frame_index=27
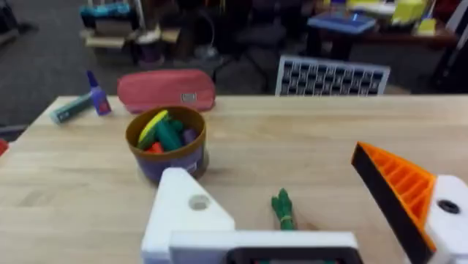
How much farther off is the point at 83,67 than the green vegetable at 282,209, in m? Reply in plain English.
Approximately 2.55m.
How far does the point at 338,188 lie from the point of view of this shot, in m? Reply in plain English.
The depth is 0.47m.
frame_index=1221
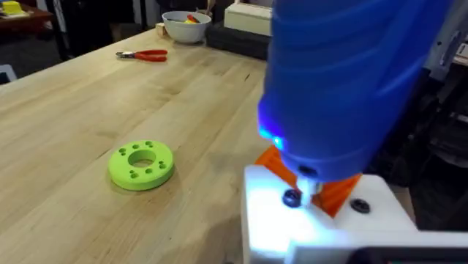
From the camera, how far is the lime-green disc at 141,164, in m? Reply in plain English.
That's 0.39m.
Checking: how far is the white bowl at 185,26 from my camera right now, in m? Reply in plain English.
0.78m, roughly.
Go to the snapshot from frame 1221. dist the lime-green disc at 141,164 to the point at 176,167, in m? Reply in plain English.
They're about 0.05m apart.
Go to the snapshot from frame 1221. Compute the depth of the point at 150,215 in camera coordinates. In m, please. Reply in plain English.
About 0.33m.
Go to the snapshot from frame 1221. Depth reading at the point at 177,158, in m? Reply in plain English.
It's 0.41m away.
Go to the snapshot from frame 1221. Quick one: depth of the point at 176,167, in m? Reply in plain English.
0.40m or so.
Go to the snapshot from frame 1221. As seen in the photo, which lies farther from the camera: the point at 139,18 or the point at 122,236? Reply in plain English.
The point at 139,18, I'd say.
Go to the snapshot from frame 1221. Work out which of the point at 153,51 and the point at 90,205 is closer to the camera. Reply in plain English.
That would be the point at 90,205.
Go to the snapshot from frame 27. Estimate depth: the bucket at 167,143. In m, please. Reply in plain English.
Around 0.47m.
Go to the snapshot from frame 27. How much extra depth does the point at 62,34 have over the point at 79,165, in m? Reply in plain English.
3.24m.
